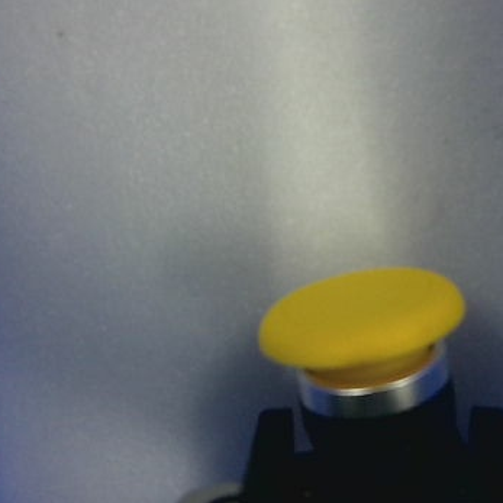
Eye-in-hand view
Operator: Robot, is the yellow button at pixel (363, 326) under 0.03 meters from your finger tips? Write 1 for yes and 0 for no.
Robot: 0
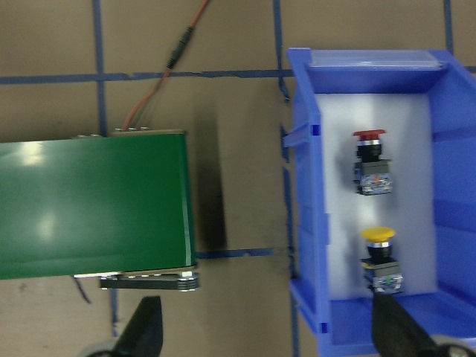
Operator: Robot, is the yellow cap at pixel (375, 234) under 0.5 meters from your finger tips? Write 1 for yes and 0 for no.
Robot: 1
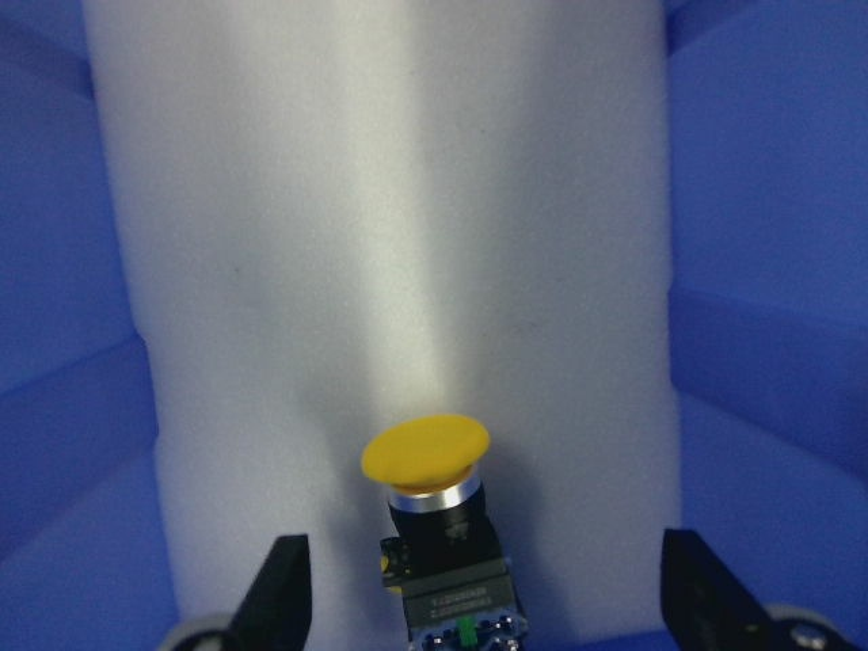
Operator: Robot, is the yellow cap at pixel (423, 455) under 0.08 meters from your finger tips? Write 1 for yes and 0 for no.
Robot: 1
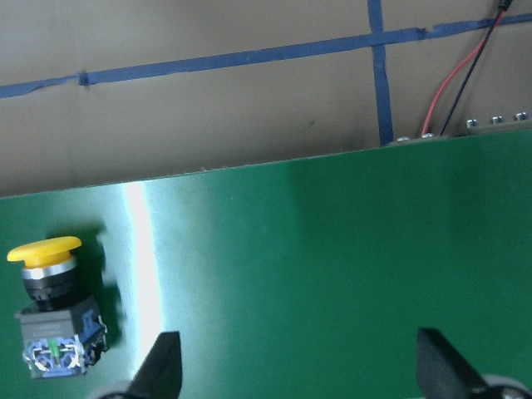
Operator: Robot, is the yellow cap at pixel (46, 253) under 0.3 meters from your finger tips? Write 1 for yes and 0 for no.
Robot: 1
